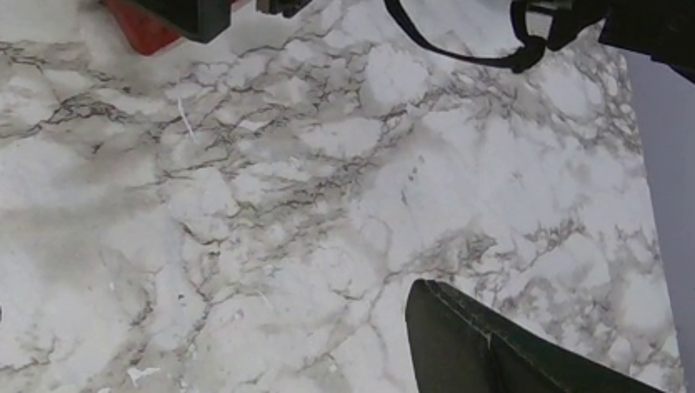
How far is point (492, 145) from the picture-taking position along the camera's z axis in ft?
1.951

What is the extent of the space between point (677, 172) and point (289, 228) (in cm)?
54.1

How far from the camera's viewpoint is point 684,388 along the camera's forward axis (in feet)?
2.579

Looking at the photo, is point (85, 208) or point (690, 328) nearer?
point (85, 208)

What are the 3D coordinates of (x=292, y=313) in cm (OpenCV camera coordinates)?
(-3.3, 6.7, 41.4)

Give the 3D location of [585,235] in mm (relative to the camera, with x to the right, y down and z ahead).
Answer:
(208, 35, 681)

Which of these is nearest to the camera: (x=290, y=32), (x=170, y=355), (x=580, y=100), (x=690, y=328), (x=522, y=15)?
(x=522, y=15)

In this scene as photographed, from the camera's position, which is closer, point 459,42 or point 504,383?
point 504,383

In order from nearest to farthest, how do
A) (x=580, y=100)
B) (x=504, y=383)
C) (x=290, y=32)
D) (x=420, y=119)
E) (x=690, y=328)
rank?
(x=504, y=383) → (x=290, y=32) → (x=420, y=119) → (x=580, y=100) → (x=690, y=328)

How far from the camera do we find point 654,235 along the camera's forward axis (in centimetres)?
78.7

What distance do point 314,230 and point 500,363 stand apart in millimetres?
331

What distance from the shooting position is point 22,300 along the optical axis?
0.981 feet

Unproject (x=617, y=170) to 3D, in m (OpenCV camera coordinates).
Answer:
(0.258, -0.025, 0.750)

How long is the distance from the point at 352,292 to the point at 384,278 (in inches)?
1.22

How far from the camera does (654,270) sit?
0.773 meters

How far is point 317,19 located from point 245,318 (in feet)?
0.653

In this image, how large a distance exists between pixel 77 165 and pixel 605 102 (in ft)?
1.880

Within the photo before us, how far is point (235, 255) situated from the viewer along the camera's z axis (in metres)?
0.390

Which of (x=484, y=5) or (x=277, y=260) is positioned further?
(x=484, y=5)

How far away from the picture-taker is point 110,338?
32.8 cm

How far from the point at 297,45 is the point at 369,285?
15.7 cm

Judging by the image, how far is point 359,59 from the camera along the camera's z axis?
0.492 m

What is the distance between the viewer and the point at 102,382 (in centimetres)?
32.1
